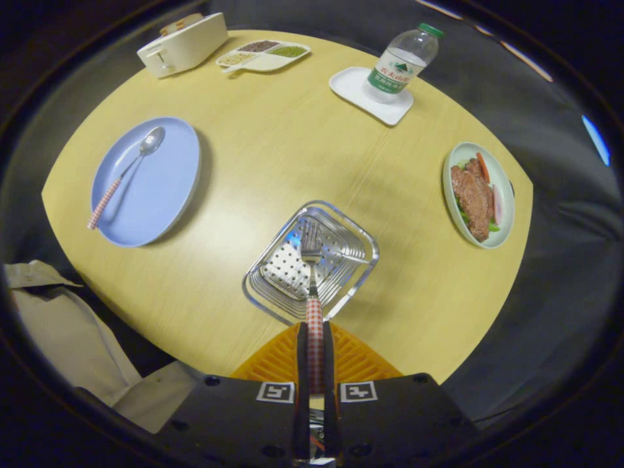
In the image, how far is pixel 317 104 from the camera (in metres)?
0.272

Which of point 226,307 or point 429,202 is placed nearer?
point 226,307

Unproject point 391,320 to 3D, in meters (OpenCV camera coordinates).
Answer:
(0.116, 0.144, 0.273)

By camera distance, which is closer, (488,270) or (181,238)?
(181,238)

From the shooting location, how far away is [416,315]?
277 mm

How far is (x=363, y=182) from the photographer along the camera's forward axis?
0.275 meters

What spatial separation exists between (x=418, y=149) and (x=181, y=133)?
363mm

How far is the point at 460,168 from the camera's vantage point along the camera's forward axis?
0.282 m

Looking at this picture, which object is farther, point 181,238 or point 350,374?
point 181,238

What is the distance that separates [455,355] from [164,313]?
536 millimetres

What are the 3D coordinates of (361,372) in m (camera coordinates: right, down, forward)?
(0.023, 0.073, 0.077)

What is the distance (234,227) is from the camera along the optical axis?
0.841 feet

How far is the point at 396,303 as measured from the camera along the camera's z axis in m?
0.274

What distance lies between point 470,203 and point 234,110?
0.393m

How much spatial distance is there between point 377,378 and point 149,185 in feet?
1.142

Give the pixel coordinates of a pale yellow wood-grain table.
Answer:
[261,163]

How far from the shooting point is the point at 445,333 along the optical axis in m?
0.282

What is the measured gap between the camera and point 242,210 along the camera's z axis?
258 millimetres
